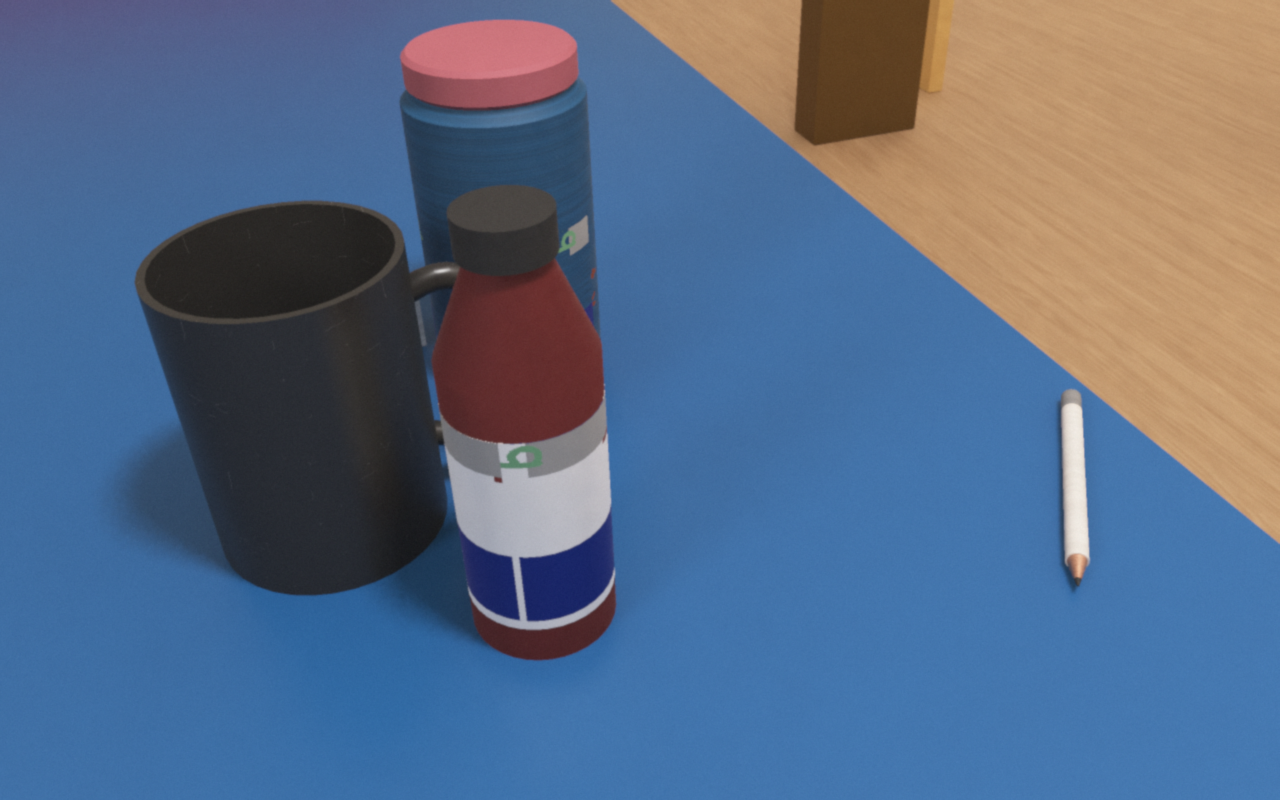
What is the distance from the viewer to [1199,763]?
32.8cm

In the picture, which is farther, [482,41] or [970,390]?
[970,390]

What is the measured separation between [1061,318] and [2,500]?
5.607 feet

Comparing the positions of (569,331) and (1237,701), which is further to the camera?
(1237,701)

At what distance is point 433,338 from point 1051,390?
11.44 inches

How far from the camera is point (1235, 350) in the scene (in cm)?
174.7

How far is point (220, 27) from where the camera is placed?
38.59 inches

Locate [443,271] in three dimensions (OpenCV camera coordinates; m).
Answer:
(-0.070, -0.045, 0.387)

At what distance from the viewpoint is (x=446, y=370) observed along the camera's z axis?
0.312 metres

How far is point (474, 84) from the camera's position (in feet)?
1.344

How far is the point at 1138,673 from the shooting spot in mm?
356

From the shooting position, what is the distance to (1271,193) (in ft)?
7.256

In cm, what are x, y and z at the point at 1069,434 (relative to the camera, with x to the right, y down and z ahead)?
(17.6, 1.4, 44.8)

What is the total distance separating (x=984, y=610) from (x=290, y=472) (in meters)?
0.242

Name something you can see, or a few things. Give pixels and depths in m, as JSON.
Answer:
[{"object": "mug", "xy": [302, 389], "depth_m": 0.346}]

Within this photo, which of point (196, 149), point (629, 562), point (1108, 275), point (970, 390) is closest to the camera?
point (629, 562)

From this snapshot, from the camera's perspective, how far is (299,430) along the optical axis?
0.354 m

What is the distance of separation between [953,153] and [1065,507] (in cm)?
215.6
